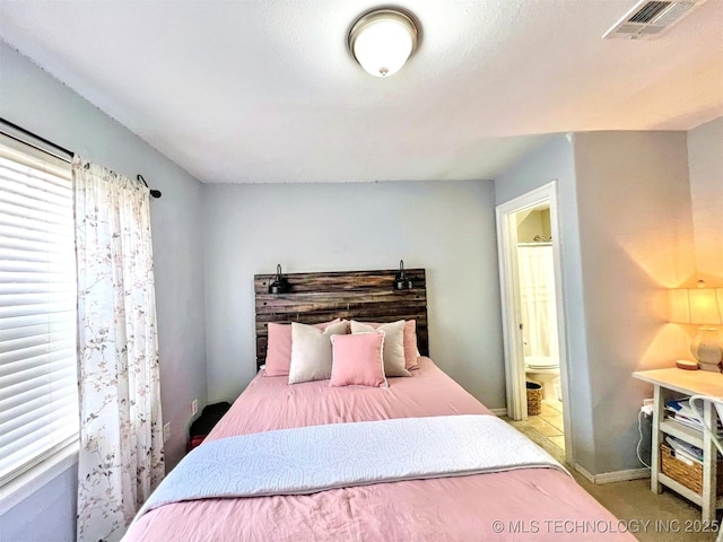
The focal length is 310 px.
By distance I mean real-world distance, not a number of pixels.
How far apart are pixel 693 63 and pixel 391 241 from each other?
220 cm

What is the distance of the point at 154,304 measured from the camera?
6.55 feet

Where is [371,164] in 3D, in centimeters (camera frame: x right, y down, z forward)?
(8, -91, 263)

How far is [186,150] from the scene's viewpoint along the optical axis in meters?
2.24

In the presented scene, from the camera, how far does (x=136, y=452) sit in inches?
68.6

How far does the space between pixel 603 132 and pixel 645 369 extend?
5.48 ft

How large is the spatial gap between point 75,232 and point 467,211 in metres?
3.03

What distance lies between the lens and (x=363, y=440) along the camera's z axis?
4.55 feet

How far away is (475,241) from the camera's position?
3189mm

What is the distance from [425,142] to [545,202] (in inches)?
44.3

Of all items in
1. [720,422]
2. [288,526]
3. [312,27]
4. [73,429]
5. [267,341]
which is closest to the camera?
[288,526]

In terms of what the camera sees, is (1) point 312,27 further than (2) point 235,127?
No

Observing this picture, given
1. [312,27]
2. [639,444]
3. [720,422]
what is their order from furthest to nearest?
1. [639,444]
2. [720,422]
3. [312,27]

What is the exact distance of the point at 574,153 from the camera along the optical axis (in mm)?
2137

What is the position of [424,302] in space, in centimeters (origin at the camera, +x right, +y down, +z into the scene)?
(63, 31, 309)

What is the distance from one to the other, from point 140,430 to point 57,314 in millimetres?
815

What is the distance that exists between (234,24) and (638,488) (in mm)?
3353

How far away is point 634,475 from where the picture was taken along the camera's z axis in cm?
210

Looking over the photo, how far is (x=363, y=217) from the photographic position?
311cm

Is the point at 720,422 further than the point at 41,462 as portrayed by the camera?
Yes

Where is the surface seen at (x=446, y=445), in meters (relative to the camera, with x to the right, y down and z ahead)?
(0.37, 0.75, 1.33)

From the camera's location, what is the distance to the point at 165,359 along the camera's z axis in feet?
7.30

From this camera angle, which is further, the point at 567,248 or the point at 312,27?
the point at 567,248
